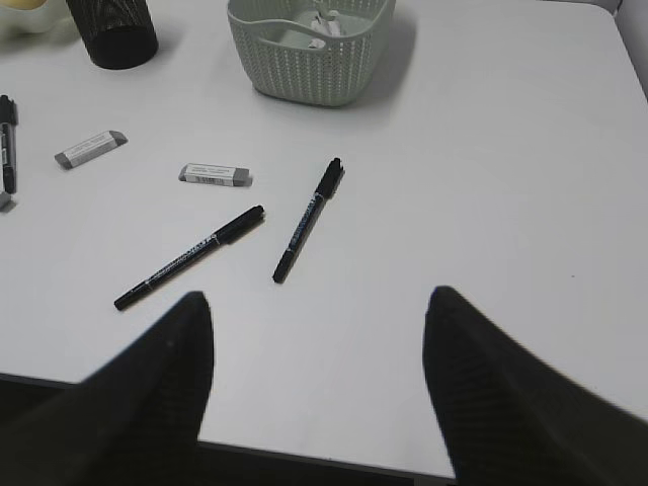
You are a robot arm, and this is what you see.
Does the gap between the lens and the basket at pixel [309, 51] exceed 100 cm? (Y/N) N
Can you see whether the spot at pixel [361, 359] or the spot at pixel [600, 27] is farther from the camera? spot at pixel [600, 27]
What is the depth value of the spot at pixel [540, 310] (cm)? Just the number. 37
